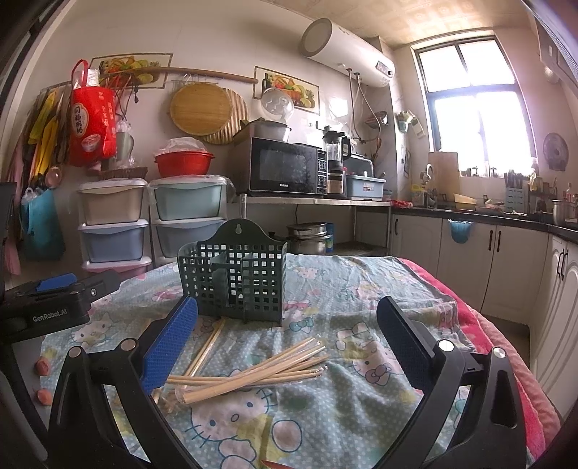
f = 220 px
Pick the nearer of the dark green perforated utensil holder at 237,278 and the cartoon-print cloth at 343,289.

the dark green perforated utensil holder

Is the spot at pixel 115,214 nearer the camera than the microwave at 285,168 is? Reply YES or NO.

YES

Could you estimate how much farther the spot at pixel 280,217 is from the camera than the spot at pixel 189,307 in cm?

approx. 136.3 cm

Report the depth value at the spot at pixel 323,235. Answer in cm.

approx. 119.6 cm

